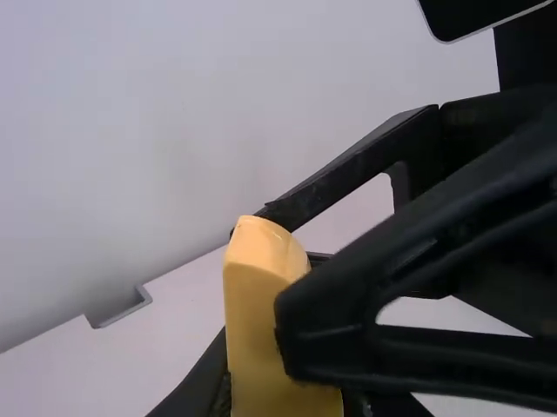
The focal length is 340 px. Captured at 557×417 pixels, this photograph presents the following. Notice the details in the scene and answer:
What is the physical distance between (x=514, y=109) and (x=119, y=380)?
1.191 feet

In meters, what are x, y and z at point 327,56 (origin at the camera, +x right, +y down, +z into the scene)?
(0.059, -0.220, 0.477)

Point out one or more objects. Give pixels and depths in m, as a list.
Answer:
- yellow block [260, 330]: 0.067 m

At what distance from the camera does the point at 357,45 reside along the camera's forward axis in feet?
1.67

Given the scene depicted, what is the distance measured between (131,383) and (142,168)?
0.21 m

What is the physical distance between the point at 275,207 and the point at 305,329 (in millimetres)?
45

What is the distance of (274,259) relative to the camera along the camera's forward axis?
71mm

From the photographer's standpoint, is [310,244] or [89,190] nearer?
[89,190]

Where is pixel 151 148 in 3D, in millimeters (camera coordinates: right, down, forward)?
(-143, -67, 360)

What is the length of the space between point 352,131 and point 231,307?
58.3cm

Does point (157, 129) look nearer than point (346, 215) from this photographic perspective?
Yes

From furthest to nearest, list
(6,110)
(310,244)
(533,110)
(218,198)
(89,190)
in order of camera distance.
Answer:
(310,244) → (218,198) → (89,190) → (6,110) → (533,110)

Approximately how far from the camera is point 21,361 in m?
0.32

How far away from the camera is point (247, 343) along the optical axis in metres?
0.07

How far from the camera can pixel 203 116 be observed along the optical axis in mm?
385

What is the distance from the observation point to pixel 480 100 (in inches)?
3.96

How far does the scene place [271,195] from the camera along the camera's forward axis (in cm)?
53.9

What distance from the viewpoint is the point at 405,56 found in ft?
2.02
